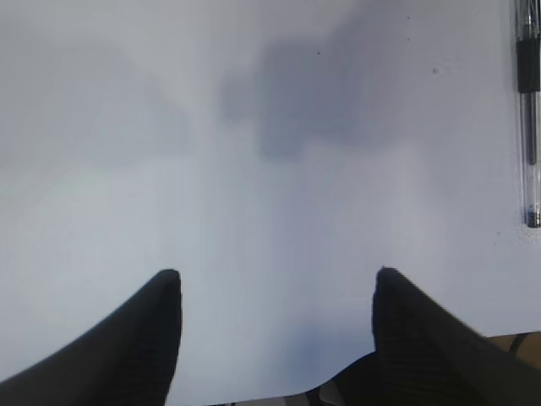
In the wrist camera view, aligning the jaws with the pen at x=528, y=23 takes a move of 6 in to the right and 3 in up.
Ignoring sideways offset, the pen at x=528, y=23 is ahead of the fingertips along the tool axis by 6 in.
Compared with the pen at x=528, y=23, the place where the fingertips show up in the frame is lower.
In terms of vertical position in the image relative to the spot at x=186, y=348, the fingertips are further up.
